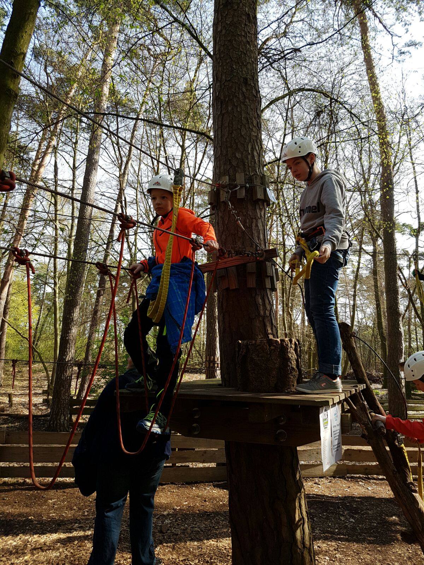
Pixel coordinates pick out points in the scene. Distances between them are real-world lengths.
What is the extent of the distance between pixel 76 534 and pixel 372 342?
2030 cm

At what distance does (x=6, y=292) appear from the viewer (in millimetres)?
11023

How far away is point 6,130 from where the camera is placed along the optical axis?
217 centimetres

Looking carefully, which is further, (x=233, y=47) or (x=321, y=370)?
(x=233, y=47)

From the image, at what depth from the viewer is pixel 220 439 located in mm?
2236

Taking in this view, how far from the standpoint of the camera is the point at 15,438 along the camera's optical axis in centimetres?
562

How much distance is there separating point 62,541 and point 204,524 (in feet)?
4.86

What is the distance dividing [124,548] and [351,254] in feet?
42.1

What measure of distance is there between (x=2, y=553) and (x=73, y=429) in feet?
9.57

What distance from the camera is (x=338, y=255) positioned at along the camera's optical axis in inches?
99.1

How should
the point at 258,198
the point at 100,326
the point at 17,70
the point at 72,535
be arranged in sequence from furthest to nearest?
the point at 100,326
the point at 72,535
the point at 258,198
the point at 17,70

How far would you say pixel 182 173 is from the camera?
2549 millimetres

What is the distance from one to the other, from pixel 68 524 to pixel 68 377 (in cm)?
378

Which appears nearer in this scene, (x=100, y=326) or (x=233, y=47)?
(x=233, y=47)

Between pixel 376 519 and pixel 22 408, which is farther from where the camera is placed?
pixel 22 408

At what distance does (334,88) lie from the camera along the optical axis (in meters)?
9.57

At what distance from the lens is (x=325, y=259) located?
2.21 metres

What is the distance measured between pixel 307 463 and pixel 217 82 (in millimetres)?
5800

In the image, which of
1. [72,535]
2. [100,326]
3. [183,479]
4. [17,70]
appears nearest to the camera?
[17,70]

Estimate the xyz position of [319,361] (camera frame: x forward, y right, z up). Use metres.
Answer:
(2.38, 0.65, -0.47)

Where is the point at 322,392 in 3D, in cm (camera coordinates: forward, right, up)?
(218, 61, -61)

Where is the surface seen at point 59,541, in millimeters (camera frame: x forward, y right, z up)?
(3920, -1512, -2572)

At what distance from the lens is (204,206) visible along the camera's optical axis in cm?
1360
